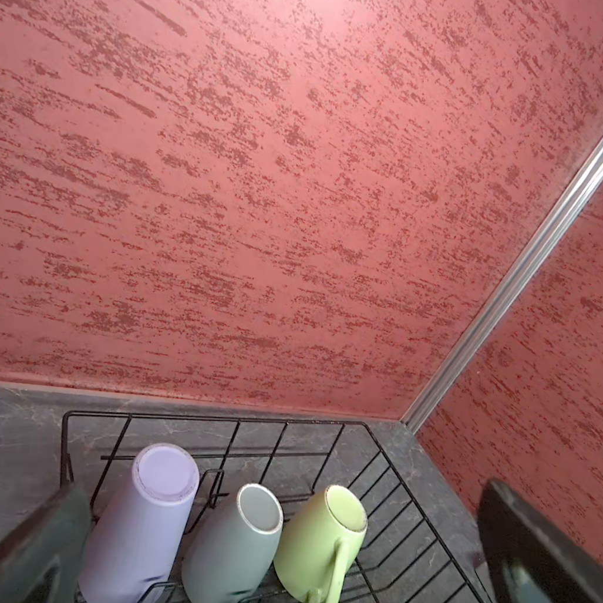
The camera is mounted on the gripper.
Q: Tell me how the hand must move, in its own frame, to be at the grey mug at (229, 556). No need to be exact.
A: left 5cm / down 30cm / forward 16cm
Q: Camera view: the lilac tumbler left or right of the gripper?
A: left
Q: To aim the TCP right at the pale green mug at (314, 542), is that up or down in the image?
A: down
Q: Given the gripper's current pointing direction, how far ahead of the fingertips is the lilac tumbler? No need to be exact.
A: about 14cm
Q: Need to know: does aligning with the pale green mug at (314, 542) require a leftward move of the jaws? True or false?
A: false
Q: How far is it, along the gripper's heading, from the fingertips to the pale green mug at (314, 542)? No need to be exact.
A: about 20cm
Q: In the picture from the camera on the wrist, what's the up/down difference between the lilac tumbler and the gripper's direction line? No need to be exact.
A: down 24cm
